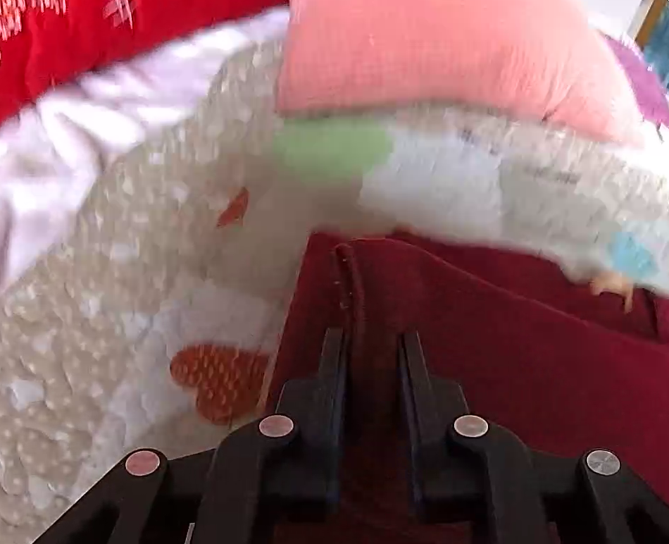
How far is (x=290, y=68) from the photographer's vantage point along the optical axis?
0.305m

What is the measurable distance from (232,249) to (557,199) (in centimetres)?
25.4

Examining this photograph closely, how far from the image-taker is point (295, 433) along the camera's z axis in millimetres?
77

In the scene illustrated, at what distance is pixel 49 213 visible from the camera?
22.8 cm

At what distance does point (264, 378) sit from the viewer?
199 millimetres

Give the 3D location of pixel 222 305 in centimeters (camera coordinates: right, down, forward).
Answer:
(-5.8, 1.8, 21.9)

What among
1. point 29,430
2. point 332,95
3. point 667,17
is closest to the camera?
point 29,430

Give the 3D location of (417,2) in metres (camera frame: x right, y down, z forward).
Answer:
(0.063, -0.212, 0.292)

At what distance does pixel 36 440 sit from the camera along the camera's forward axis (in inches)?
5.92

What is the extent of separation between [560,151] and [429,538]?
364 millimetres

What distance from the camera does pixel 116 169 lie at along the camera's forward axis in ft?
0.843

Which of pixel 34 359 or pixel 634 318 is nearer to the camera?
pixel 34 359

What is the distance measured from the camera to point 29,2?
0.679 ft

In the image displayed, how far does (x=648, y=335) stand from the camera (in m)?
0.239

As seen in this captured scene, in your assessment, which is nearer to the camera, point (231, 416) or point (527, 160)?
point (231, 416)

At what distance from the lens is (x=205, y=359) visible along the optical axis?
198mm

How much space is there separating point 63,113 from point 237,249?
0.653ft

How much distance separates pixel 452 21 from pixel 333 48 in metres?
0.101

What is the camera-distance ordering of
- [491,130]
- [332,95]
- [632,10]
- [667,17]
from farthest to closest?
[667,17]
[632,10]
[491,130]
[332,95]

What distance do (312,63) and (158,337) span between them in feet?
0.734

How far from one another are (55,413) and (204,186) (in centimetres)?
16.6

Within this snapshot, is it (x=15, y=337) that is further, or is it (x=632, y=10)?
(x=632, y=10)

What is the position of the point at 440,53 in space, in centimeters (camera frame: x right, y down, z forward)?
(8.2, -17.3, 30.6)
